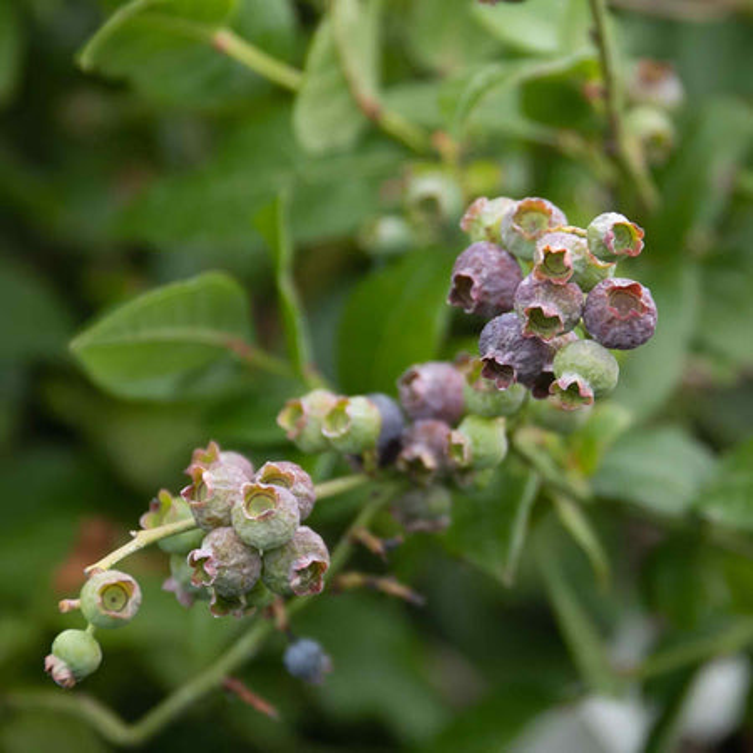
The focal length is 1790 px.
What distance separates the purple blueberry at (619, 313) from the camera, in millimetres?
around 270 millimetres
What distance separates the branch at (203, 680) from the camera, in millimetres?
around 324 millimetres
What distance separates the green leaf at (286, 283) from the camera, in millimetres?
around 369 millimetres
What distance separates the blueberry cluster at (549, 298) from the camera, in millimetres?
around 269 millimetres
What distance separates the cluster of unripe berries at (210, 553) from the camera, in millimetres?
around 270 millimetres
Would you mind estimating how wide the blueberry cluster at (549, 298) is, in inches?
around 1.3 inches
